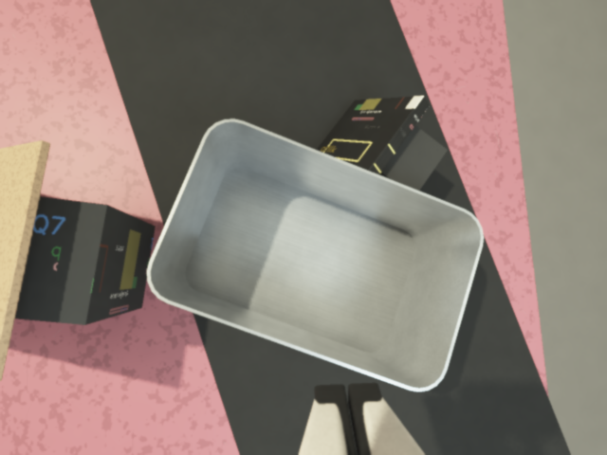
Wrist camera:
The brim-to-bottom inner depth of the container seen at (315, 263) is 9.4 cm.
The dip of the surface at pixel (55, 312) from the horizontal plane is 0°.
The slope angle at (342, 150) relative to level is 56°.
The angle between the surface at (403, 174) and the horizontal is 0°.
